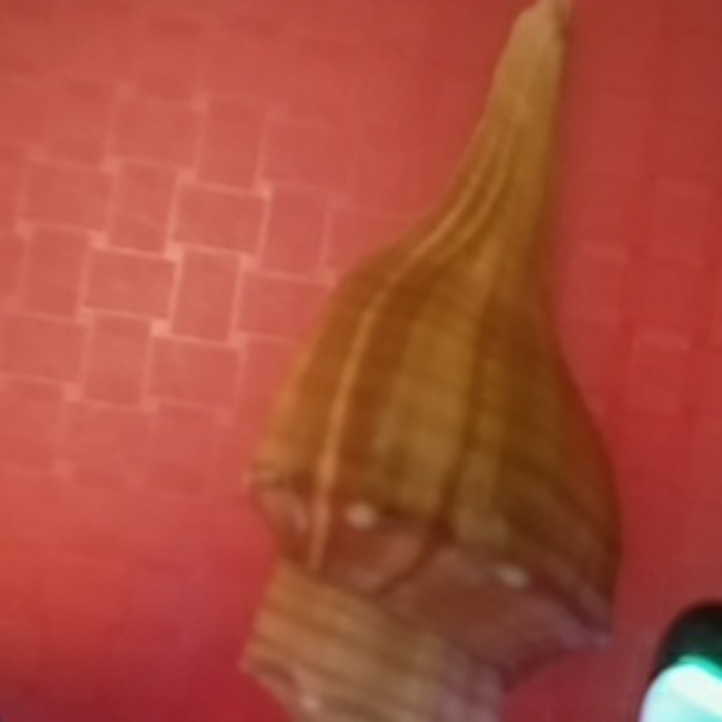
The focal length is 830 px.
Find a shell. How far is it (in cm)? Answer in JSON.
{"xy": [437, 482], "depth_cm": 5.8}
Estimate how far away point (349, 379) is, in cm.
6.2
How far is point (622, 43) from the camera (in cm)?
8.7
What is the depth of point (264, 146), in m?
0.086
